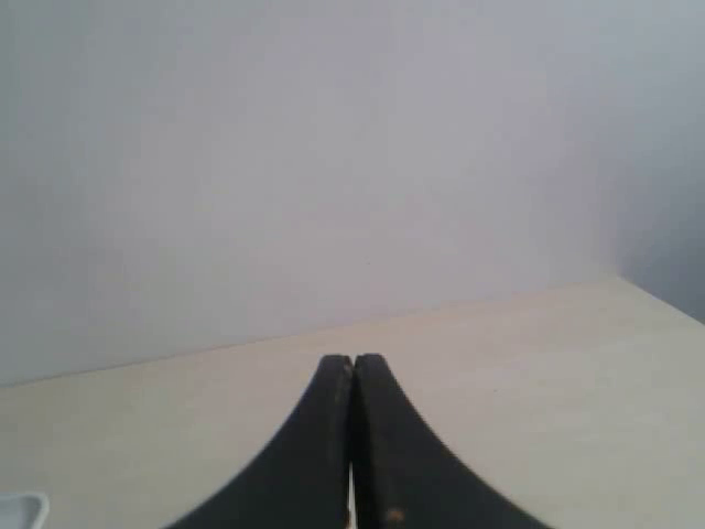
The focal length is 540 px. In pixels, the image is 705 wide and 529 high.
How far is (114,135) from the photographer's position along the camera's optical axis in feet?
1.885

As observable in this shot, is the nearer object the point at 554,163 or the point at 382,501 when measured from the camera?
the point at 382,501

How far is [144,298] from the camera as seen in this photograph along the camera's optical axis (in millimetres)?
649

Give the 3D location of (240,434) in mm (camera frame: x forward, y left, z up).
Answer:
(508, 102, -178)

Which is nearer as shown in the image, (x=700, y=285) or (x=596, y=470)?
(x=596, y=470)

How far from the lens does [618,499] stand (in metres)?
0.372

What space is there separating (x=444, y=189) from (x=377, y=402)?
0.555 m

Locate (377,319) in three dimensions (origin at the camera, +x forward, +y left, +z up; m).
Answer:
(0.688, -0.034, -0.096)

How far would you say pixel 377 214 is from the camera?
2.083 ft

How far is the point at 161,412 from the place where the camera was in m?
0.559

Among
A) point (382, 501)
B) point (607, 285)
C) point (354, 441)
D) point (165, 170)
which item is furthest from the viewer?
point (607, 285)

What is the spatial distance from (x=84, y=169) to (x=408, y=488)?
603 mm

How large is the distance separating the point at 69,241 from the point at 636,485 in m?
0.589

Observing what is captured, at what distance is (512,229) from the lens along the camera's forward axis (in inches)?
25.97

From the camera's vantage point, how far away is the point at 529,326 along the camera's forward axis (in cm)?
61.8

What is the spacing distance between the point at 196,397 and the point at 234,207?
20.9cm

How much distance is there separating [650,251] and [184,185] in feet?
1.878

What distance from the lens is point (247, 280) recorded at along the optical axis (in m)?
0.653

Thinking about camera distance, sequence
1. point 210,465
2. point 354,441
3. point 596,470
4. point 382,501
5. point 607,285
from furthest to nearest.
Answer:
point 607,285
point 210,465
point 596,470
point 354,441
point 382,501

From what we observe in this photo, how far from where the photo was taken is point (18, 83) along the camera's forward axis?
54.7 centimetres

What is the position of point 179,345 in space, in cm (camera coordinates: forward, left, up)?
(67.6, 21.3, -12.6)

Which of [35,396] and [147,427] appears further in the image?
[35,396]

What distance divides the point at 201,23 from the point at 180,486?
0.428m
